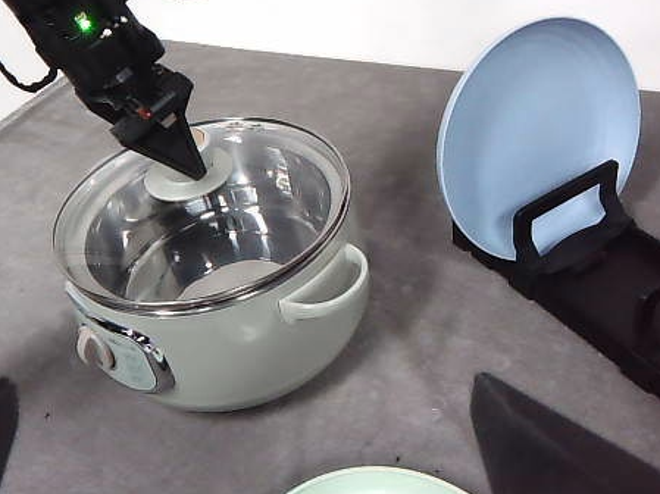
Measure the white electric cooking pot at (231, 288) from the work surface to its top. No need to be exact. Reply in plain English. It stands 166 mm high.
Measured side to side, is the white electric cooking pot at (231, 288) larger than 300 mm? no
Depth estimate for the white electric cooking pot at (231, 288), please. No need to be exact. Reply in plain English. It's roughly 451 mm from the lens.
